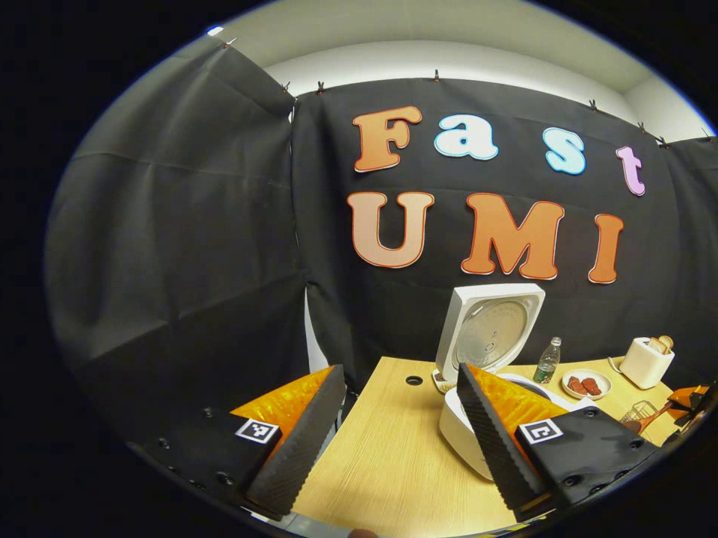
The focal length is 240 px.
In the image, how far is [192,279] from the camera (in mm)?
507

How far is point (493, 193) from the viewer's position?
681mm

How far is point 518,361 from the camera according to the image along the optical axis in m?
0.719

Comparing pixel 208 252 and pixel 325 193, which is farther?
pixel 325 193

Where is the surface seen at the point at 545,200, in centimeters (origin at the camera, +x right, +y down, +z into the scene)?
(63.3, -27.9, 61.1)

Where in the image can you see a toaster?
[647, 362]

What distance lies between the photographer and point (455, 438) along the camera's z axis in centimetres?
33.9

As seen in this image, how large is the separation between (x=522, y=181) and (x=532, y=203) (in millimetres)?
95

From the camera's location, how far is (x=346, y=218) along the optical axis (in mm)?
943

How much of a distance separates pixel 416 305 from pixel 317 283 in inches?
17.41

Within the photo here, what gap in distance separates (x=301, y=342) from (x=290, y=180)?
803 millimetres

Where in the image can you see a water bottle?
[547,361]

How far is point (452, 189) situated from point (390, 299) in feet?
1.738

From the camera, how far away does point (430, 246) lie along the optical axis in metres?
0.806

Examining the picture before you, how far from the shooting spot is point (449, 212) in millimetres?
752

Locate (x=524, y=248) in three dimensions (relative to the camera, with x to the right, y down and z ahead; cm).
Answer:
(55.6, -8.3, 66.8)

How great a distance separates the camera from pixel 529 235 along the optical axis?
65.1cm

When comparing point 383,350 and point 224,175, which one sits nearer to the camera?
point 224,175

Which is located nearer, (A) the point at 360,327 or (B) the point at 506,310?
(B) the point at 506,310

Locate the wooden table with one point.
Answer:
(383,463)
